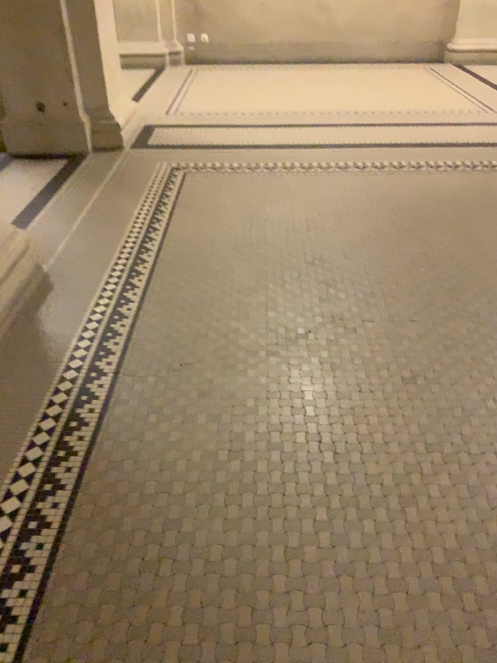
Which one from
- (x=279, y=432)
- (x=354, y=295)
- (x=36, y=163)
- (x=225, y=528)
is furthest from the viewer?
(x=36, y=163)

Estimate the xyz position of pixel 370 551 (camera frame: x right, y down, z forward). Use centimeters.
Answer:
(31, 57, 136)

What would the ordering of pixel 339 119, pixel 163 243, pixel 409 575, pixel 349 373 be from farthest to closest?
pixel 339 119 > pixel 163 243 > pixel 349 373 > pixel 409 575

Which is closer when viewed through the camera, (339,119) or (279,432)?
(279,432)

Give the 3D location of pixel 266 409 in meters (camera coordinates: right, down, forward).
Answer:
(0.06, 0.28, 1.80)

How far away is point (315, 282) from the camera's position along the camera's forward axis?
2.50m

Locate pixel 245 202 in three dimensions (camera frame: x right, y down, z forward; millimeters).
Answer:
(-9, -739, 3311)

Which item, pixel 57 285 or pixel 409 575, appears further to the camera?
pixel 57 285

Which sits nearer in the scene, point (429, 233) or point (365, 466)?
point (365, 466)

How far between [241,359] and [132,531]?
779 millimetres

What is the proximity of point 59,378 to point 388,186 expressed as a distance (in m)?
2.49

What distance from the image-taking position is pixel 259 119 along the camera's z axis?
191 inches

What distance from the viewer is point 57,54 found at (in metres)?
3.80

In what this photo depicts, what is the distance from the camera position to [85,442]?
1681 millimetres

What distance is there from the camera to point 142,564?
4.39 ft

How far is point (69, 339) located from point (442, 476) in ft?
4.68

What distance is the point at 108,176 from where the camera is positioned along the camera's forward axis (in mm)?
3730

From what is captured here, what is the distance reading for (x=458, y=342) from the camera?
209cm

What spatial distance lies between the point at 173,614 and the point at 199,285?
4.92ft

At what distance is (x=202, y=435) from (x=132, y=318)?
75 centimetres

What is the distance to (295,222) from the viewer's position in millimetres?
3051

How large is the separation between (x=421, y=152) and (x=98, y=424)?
11.1 feet

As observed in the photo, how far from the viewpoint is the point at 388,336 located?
7.00 ft
